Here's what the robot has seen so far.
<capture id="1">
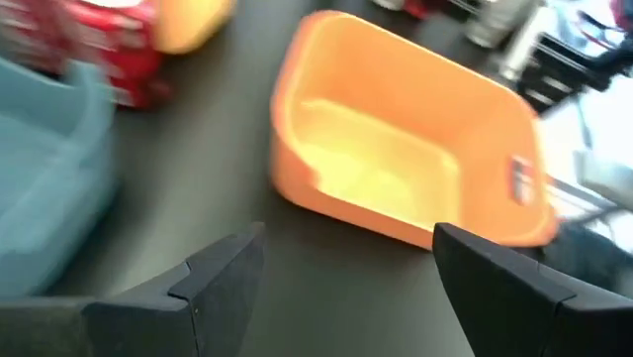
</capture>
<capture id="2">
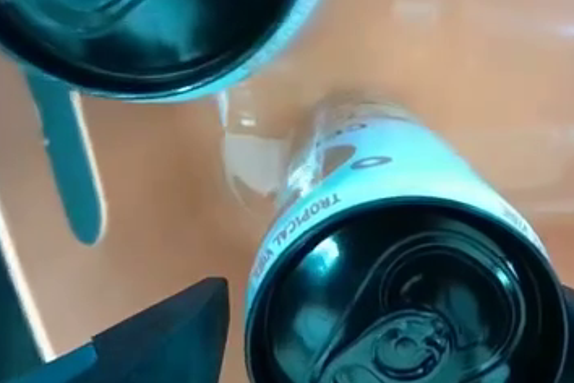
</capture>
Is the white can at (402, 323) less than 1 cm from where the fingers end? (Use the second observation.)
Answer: No
